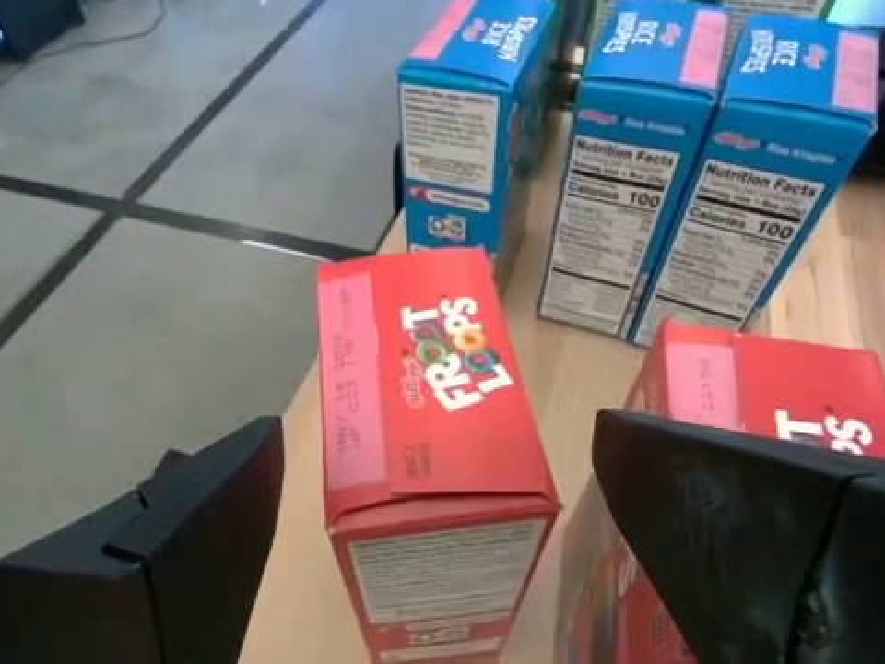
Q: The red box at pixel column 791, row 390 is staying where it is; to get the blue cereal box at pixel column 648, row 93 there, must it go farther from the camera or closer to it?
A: closer
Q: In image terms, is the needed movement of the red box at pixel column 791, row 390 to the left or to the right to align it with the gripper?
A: left
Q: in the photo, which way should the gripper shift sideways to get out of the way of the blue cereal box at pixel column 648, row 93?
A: left
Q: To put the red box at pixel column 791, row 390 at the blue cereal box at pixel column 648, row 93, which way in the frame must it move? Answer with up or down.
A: up
